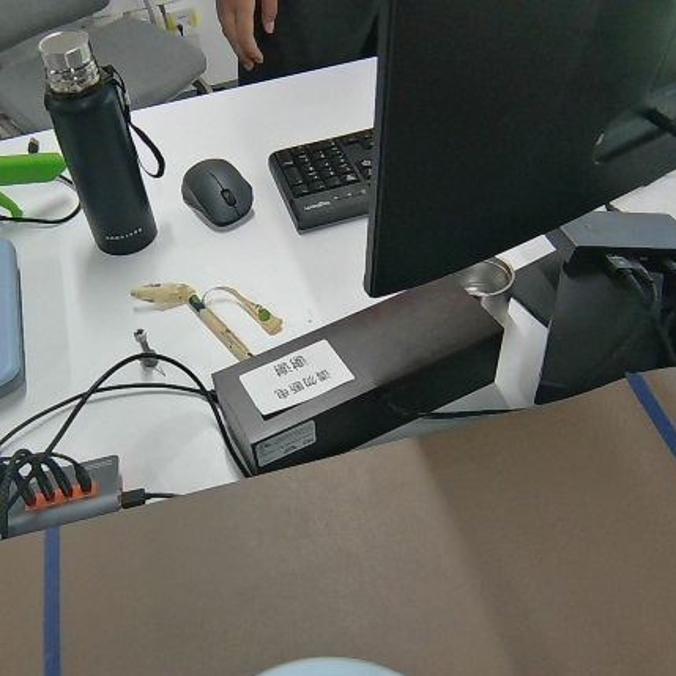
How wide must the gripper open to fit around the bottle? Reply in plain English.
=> The bottle measures 3 in across.
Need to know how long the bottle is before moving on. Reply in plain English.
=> Measured along its longest side, the bottle is about 9 in.
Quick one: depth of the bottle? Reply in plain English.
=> The distance from the camera to the bottle is 27 in.
